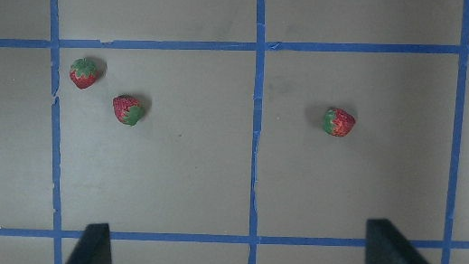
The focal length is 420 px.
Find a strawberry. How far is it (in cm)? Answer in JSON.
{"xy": [128, 110], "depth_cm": 47.2}
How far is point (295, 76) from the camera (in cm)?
49.3
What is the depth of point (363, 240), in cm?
51.0
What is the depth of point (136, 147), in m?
0.507
